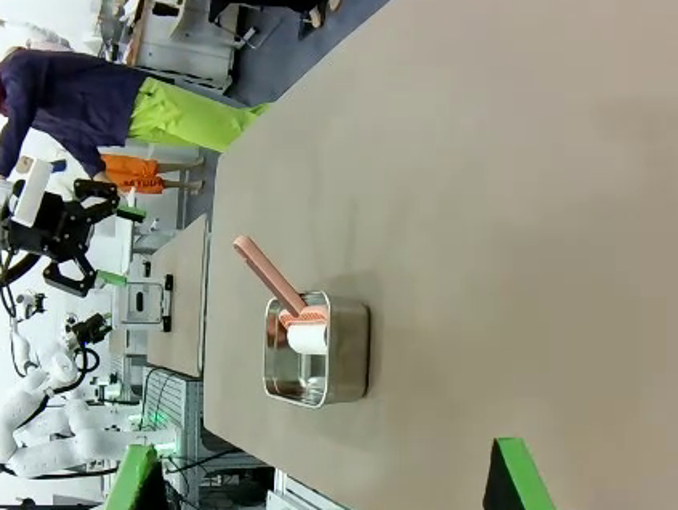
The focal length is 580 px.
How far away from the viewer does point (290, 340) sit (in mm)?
693

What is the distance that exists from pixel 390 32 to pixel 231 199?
0.575 meters

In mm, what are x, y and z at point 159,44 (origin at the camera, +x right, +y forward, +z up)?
(-1201, 3662, 1443)

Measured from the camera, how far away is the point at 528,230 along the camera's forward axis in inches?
17.14

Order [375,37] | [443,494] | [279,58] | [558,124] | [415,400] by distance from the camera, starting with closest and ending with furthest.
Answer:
[558,124] < [443,494] < [415,400] < [375,37] < [279,58]

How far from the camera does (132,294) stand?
2.541 metres

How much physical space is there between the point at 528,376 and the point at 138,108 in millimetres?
2006

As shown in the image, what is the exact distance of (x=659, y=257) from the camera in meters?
0.328

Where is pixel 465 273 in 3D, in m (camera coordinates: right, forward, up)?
(0.109, 0.497, -0.015)

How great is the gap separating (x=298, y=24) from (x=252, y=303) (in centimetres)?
272.4

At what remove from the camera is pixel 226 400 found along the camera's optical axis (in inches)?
41.00

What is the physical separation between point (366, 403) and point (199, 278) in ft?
5.209

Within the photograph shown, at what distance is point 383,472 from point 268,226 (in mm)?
478

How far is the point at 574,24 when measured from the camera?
0.407 metres

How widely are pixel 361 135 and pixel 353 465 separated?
383 millimetres

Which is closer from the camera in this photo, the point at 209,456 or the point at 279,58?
the point at 209,456

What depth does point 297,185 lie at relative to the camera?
848mm

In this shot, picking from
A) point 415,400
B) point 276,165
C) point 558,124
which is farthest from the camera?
point 276,165

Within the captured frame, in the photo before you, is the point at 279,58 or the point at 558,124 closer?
the point at 558,124

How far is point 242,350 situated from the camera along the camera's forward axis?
0.985 meters

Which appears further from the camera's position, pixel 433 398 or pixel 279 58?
pixel 279 58

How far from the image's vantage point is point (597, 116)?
384mm

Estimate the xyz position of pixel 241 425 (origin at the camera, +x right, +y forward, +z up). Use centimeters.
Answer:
(-16.8, 95.7, -29.0)
